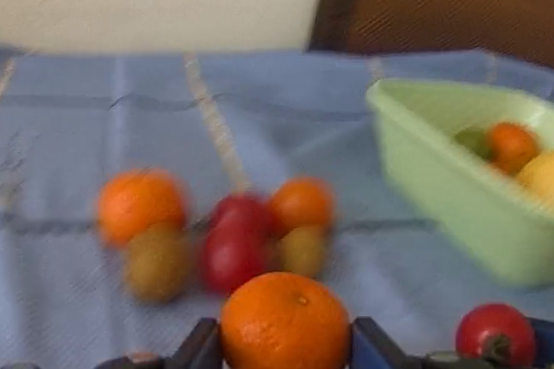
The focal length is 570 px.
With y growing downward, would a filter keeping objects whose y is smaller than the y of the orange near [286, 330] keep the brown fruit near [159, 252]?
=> Yes.
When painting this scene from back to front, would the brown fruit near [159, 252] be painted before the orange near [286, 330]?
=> Yes.
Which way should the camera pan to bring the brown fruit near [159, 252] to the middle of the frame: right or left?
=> Left.
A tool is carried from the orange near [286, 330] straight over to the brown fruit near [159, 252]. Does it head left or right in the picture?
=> Left.
